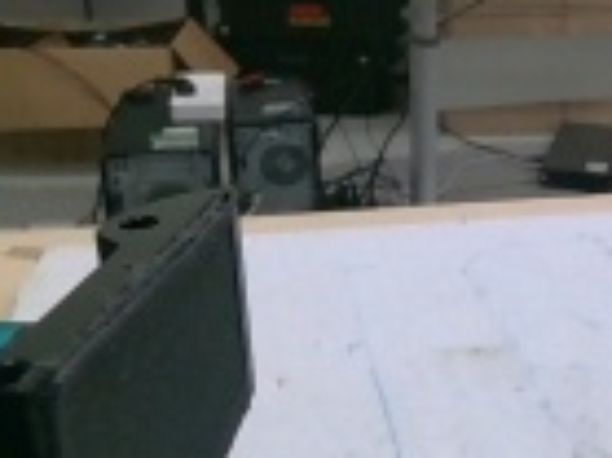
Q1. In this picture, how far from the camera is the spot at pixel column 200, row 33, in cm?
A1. 276.2 centimeters

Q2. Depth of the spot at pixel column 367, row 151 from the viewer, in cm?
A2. 256.1 centimeters

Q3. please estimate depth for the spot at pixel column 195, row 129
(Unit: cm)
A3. 158.9 centimeters

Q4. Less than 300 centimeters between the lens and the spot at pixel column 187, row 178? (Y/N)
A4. Y

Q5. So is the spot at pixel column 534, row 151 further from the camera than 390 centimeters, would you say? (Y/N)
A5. N

